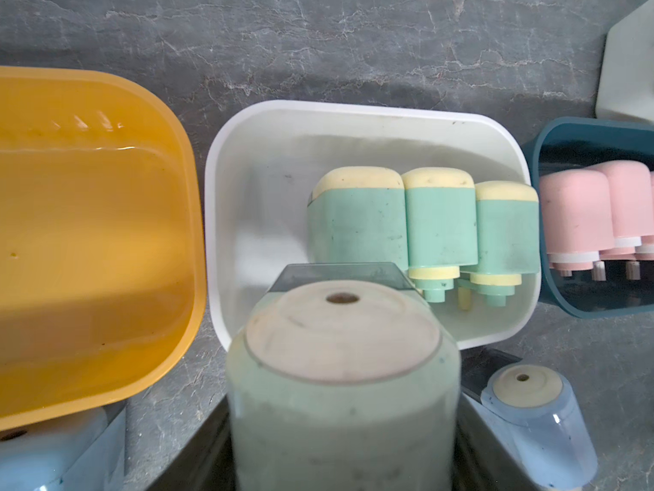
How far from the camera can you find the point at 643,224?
0.235 m

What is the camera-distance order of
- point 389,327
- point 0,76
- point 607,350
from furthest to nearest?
point 607,350 > point 0,76 > point 389,327

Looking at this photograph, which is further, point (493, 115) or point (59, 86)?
point (493, 115)

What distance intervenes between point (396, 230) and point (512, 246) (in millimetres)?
90

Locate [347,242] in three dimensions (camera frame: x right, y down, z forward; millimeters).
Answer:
(13, -2, 171)

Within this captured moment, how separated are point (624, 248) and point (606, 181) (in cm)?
5.9

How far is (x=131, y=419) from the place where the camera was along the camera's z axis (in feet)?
0.692

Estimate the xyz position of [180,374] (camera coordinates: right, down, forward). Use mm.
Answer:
(-107, 88, 219)

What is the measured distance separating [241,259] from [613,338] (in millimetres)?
422

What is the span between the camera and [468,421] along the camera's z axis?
7.7cm

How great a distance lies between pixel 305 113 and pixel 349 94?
9.7 centimetres

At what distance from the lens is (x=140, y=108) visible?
17.3cm

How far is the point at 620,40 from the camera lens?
32.8 cm

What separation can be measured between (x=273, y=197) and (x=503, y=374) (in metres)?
0.231

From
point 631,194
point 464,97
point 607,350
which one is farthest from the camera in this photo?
point 607,350

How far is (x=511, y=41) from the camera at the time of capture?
31.4 centimetres

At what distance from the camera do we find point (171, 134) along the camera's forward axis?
174 mm

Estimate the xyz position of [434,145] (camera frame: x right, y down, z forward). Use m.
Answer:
(0.095, -0.082, 0.246)

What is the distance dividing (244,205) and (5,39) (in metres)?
0.190

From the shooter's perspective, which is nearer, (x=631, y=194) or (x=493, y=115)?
(x=631, y=194)

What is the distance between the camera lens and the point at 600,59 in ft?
1.142

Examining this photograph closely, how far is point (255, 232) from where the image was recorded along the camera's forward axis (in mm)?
234

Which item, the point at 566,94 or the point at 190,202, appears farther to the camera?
the point at 566,94
